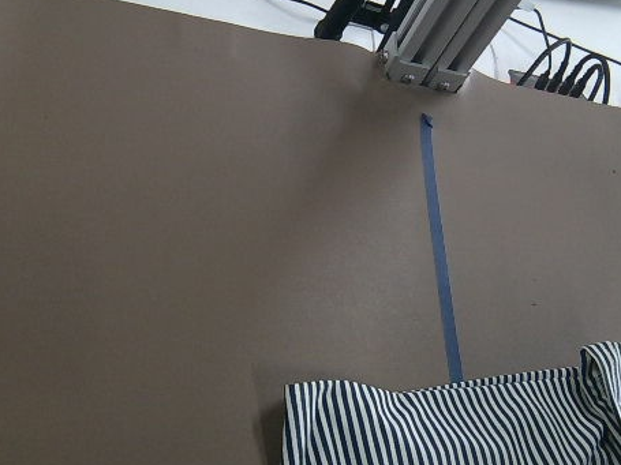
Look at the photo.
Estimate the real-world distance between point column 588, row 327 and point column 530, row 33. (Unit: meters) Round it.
0.43 m.
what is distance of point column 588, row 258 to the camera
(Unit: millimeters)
505 mm.
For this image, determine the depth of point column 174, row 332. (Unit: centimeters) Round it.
38 cm.
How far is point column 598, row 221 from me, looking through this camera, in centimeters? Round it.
53 cm.
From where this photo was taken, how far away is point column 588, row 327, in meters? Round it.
0.47 m.
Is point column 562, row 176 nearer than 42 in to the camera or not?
Yes.
